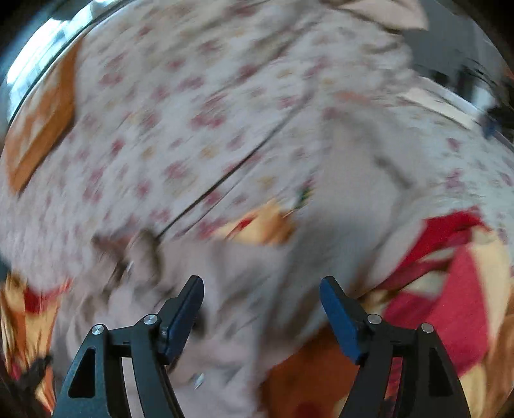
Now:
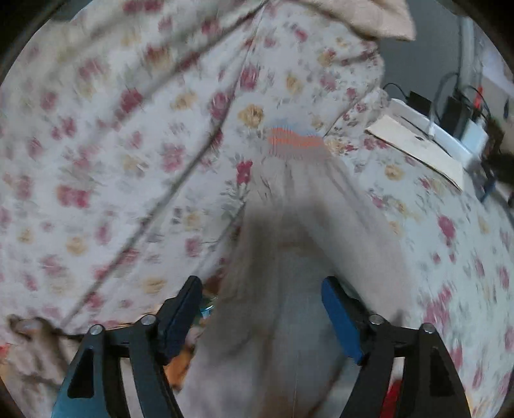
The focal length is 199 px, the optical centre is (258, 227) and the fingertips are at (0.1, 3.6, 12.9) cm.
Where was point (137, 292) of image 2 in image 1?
[252, 188]
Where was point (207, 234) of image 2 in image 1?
[309, 147]
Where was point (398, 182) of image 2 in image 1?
[420, 121]
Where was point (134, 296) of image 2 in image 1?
[247, 193]
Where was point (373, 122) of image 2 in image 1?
[405, 92]
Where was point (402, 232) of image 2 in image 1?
[422, 143]
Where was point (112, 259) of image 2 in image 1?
[241, 159]
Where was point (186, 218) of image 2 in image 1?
[299, 135]
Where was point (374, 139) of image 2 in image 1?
[404, 101]
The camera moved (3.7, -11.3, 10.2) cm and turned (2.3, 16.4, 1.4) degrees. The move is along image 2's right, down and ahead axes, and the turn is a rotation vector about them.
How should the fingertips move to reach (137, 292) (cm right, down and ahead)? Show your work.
Match in image 1: (252, 188)
Lens distortion: too large to triangulate
Depth: about 17.2 cm
Right of the camera: about -12.7 cm
Down from the camera: about 6.8 cm
From the fingertips = (right, down, depth) - fingertips = (-12.7, 6.8, 17.2) - (0.1, 3.6, 12.9) = (-12.8, 3.2, 4.3) cm
Between the fingers? no
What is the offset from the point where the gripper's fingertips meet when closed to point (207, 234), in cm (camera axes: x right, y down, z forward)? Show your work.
Match in image 1: (309, 147)
Lens distortion: too large to triangulate
Depth: about 18.2 cm
Right of the camera = (x - centre x) * depth / focal length = (207 - 258) * 18.2 / 199 = -4.7 cm
Down from the camera = (y - centre y) * depth / focal length = (234 - 227) * 18.2 / 199 = 0.6 cm
From the fingertips = (right, down, depth) - fingertips = (-4.7, 0.6, 18.2) - (0.1, 3.6, 12.9) = (-4.8, -3.0, 5.3) cm
Between the fingers? no
